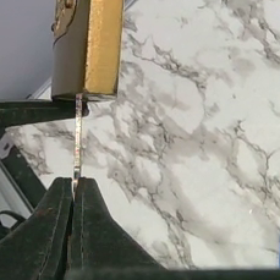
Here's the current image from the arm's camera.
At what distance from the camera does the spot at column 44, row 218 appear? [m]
It's about 0.106m away.
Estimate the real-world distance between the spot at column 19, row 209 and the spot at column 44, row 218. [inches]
Looks like 20.7in.
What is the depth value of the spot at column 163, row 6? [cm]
Depth: 65.3cm.
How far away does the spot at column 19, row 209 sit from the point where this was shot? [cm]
60.9cm, roughly.
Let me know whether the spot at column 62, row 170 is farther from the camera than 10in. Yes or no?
yes
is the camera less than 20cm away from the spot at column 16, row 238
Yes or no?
yes
